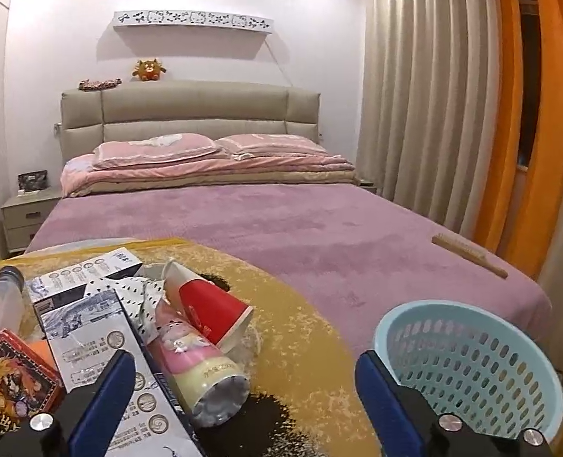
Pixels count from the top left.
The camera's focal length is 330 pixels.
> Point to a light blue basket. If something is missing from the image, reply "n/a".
(471, 368)
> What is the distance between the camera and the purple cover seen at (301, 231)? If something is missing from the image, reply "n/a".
Estimated at 1.115 metres.
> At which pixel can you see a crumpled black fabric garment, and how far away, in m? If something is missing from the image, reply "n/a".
n/a
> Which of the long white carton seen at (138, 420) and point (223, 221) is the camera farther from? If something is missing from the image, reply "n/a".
Probably point (223, 221).
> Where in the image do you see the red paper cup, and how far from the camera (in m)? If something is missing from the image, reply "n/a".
(208, 308), 0.236 metres
